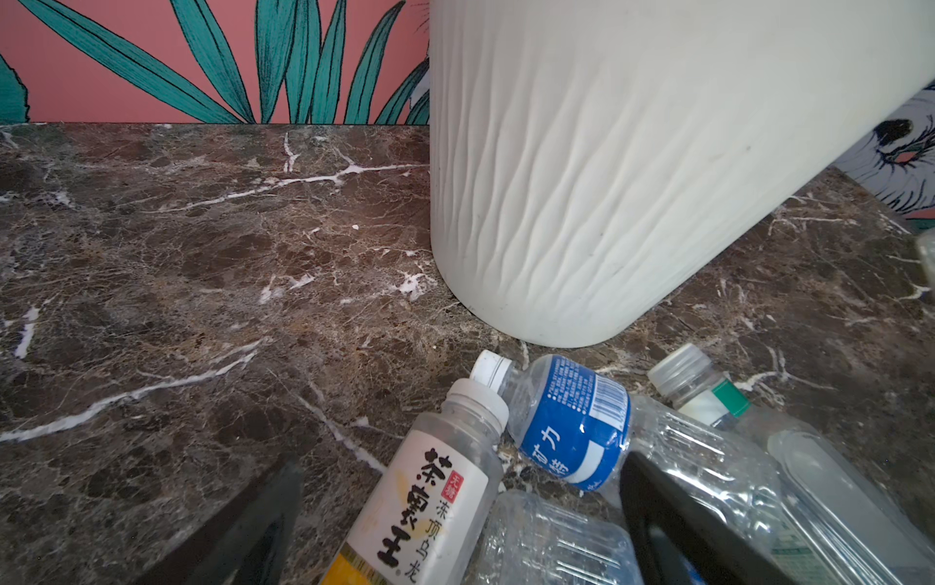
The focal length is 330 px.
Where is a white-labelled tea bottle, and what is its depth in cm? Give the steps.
Location: (425, 517)
Opposite edges: (384, 472), (481, 528)
Apparent size = √((481 - 384)² + (528 - 472)²) = 112 px
Real size ≈ 5.4 cm
Depth = focal length × real size / apparent size = 330 × 5.4 / 112 = 15.9 cm
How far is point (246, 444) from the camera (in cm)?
20.5
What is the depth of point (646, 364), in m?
0.274
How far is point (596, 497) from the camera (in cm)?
21.3
